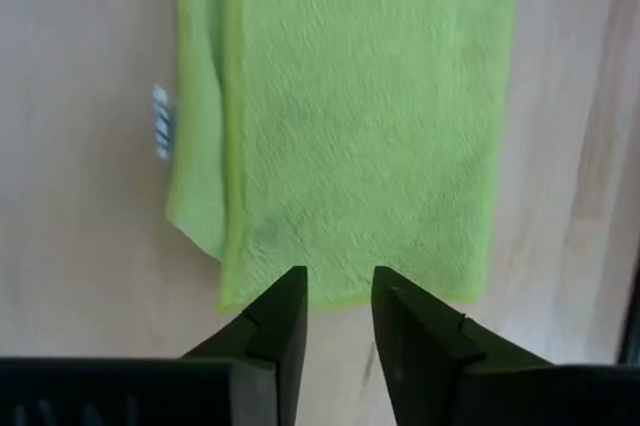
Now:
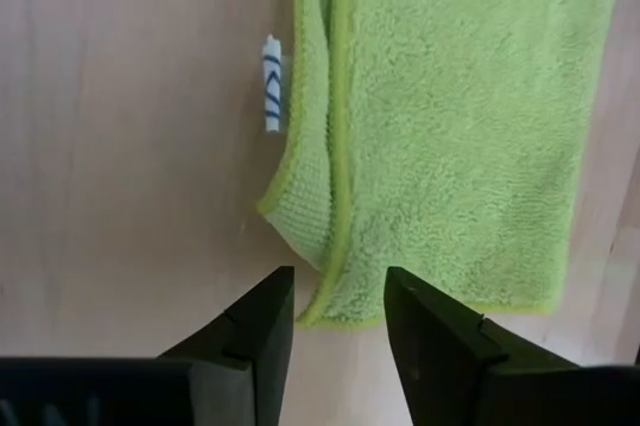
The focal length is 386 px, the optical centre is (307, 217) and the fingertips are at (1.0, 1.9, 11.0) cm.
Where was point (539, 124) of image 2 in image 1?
[448, 130]
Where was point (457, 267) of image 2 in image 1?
[371, 261]
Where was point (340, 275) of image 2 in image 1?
[239, 269]
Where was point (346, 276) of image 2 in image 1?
[246, 269]
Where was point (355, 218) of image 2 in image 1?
[249, 222]
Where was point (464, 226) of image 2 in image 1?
[375, 224]
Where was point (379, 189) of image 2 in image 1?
[275, 196]
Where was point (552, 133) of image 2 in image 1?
[463, 137]
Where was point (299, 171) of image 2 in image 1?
[193, 186]
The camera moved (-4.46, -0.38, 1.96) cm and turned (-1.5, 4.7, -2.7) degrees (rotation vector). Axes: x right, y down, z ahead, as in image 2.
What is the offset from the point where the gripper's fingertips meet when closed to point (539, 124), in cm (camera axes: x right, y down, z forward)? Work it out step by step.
In image 1: (448, 130)
Lens distortion: small
Without the rotation = (448, 130) rotated by (1.5, -4.7, 2.7) degrees = (418, 128)
Shift in x = 418 - 539 = -121 px
Pixels from centre = 418 - 307 = 111 px
Depth = (focal length * move right - pixels from centre * move ahead) / shift = (386 * (-4.46) - 111 * 1.96) / (-121) = (-1721.56 - 217.56) / (-121) = -1939.12 / (-121) = 16.0 cm
Right of the camera: about 9.8 cm
Down from the camera: about -3.9 cm
Offset = (right, down, depth) - fingertips = (9.8, -3.9, 16.0) - (1.0, 1.9, 11.0) = (8.8, -5.8, 5.0) cm
Would the fingertips close on that exact spot? no
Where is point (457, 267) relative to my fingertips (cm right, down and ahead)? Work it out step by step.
In image 1: (371, 261)
Lens distortion: small
Without the rotation = (371, 261) rotated by (1.5, -4.7, 2.7) degrees = (337, 253)
Shift in x = 337 - 457 = -120 px
Pixels from centre = 337 - 307 = 30 px
Depth = (focal length * move right - pixels from centre * move ahead) / shift = (386 * (-4.46) - 30 * 1.96) / (-120) = (-1721.56 - 58.8) / (-120) = -1780.36 / (-120) = 14.8 cm
Right of the camera = (x - centre x) * depth / focal length = (457 - 307) * 14.8 / 386 = 5.8 cm
Down from the camera = (y - centre y) * depth / focal length = (267 - 217) * 14.8 / 386 = 1.9 cm
Offset = (right, down, depth) - fingertips = (5.8, 1.9, 14.8) - (1.0, 1.9, 11.0) = (4.8, 0.0, 3.8) cm
Would the fingertips close on that exact spot? no
